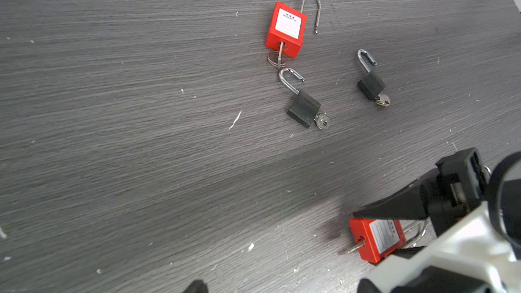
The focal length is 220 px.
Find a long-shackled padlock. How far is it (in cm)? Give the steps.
Position in the image: (371, 84)
Edges: (357, 50), (379, 104)
Size in the image = √((379 - 357)² + (104 - 50)²) = 58 px
Real size ≈ 7.4 cm
Depth = focal length · real size / size in the image = 220 · 7.4 / 58 = 28.1 cm
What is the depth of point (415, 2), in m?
0.373
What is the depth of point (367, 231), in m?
0.201
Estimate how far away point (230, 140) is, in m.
0.220
